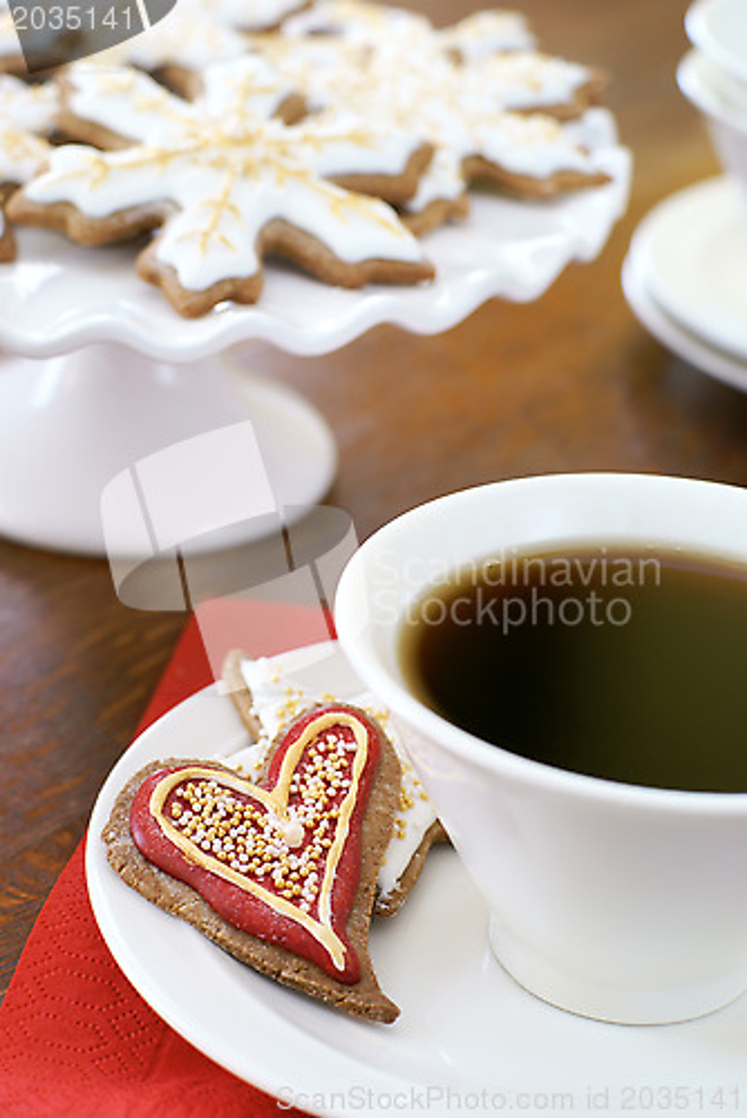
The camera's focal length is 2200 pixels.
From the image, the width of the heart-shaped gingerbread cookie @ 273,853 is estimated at 5.8 centimetres.
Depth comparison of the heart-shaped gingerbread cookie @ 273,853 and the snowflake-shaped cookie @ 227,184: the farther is the snowflake-shaped cookie.
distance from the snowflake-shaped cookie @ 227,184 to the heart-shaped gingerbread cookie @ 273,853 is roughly 21.7 centimetres
